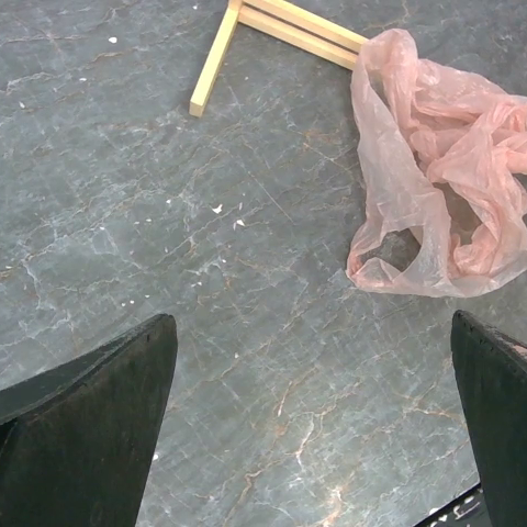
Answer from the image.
### hmm, the pink trash bag seen at (506, 137)... left of my hand or right?
Right.

### Does the wooden frame leg seen at (215, 60) appear on the left or right relative to the tool tip?
Left.

